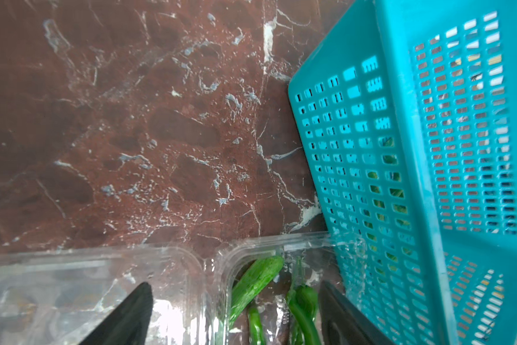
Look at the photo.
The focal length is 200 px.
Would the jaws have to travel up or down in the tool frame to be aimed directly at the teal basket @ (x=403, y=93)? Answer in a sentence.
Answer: In the gripper's own frame, pointing straight at the teal basket @ (x=403, y=93) requires the gripper to move up.
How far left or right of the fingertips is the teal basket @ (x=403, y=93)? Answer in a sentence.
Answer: The side-to-side move that centers the gripper on the teal basket @ (x=403, y=93) is 7.8 cm to the right.
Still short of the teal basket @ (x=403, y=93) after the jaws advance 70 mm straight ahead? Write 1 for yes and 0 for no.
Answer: 0
